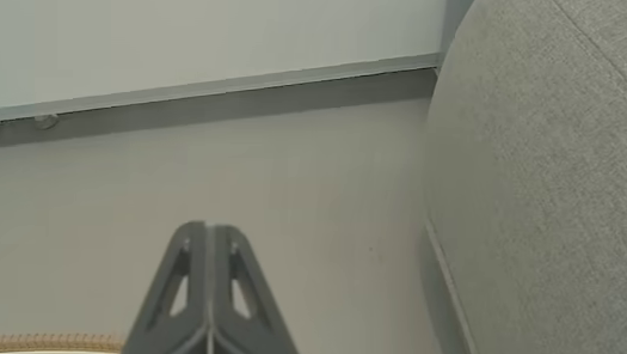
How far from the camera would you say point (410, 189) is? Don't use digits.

seventy-one centimetres

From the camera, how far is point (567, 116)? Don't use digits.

thirty-three centimetres

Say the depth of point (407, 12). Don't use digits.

seventy-three centimetres

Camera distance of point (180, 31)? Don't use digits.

seventy centimetres

